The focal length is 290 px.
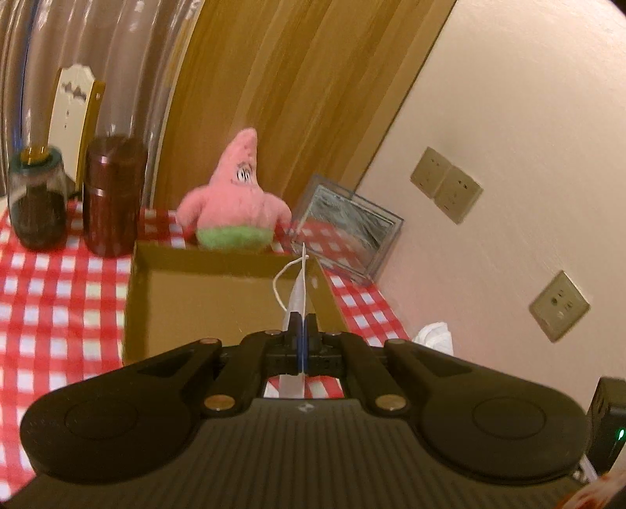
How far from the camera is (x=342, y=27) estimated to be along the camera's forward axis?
458 millimetres

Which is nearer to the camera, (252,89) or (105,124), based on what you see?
(252,89)

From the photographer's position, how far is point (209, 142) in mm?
540

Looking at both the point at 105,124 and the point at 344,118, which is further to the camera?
the point at 105,124

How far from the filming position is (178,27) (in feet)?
3.00

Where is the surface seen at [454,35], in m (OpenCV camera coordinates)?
(0.349, -0.499, 0.485)

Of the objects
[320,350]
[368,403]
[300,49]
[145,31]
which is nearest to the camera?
[368,403]

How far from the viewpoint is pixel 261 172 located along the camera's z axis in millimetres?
638

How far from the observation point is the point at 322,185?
1.994 feet

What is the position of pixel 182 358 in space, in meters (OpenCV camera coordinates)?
(-0.038, 0.034, 0.080)

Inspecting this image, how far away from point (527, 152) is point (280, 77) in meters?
0.48

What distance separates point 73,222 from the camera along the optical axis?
447 millimetres

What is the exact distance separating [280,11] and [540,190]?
554 millimetres

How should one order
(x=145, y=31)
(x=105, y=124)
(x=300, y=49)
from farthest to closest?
(x=105, y=124) > (x=145, y=31) > (x=300, y=49)

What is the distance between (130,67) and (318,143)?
101.1cm

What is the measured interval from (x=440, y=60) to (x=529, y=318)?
0.58 metres

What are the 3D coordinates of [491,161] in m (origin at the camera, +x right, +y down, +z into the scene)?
(0.350, -0.163, 0.451)

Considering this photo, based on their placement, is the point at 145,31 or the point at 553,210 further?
the point at 145,31

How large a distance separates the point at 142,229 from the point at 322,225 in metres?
0.38

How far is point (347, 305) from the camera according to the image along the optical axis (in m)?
0.60

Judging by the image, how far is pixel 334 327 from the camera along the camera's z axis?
19.22 inches

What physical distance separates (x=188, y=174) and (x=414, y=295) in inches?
21.62

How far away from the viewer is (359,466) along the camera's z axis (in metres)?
0.04
